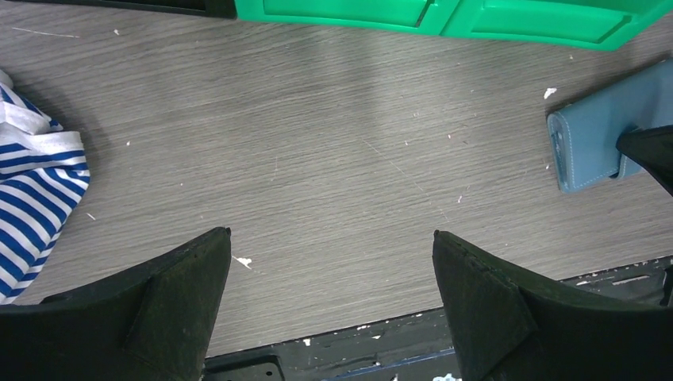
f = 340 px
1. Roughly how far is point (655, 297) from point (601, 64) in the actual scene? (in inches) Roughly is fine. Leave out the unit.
11
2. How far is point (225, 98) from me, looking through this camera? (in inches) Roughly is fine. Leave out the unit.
9
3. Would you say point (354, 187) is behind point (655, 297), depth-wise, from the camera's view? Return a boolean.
false
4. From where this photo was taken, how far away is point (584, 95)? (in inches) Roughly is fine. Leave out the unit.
10
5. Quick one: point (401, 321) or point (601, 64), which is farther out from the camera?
point (401, 321)
